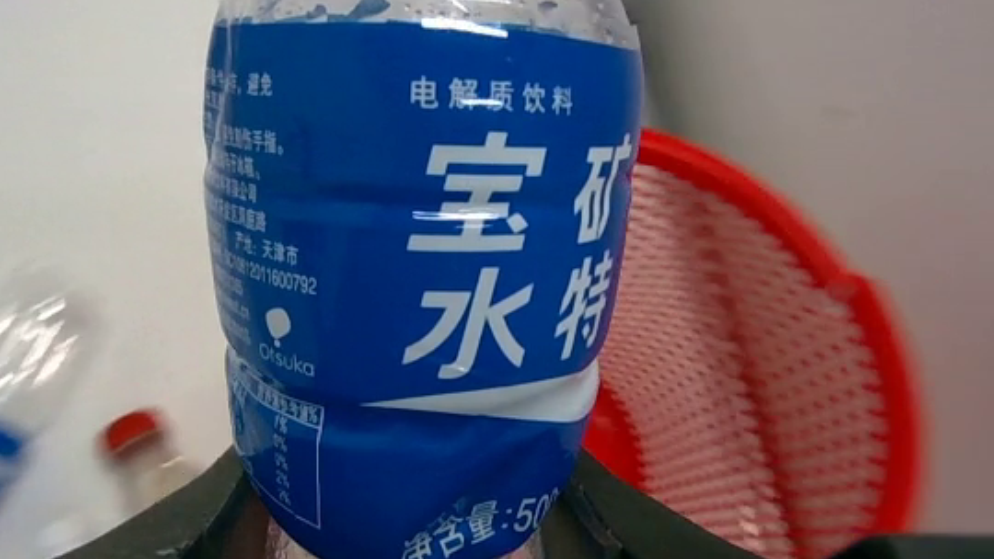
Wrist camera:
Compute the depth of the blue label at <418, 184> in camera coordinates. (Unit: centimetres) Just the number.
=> 7.7
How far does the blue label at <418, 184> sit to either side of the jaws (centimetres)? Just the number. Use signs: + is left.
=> -0.2
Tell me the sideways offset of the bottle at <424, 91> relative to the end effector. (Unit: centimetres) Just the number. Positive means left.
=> -0.3
